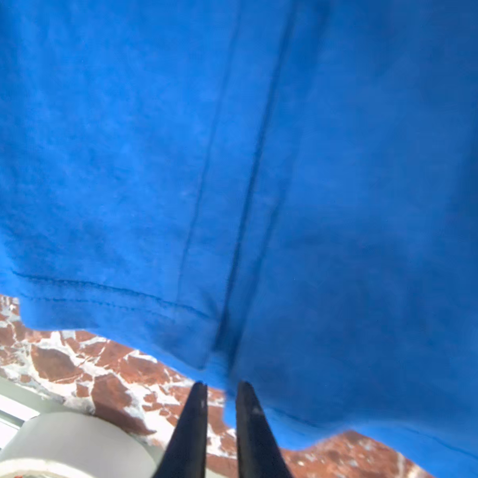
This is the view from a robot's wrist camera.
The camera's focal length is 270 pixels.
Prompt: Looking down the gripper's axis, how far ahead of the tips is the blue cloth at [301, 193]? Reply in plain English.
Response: To be level with the blue cloth at [301, 193], the gripper must still advance 22 mm.

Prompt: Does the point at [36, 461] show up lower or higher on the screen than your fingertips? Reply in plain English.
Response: In the shot, the point at [36, 461] appears lower than the fingertips.

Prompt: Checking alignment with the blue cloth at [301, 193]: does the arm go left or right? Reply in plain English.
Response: With respect to the fingers, the blue cloth at [301, 193] is located on the right.

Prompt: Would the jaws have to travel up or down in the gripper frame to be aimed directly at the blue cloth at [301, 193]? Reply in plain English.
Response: To aim directly at the blue cloth at [301, 193], the end effector must shift, in its own frame, up.

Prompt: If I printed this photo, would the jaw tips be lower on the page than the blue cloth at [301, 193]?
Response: Yes.

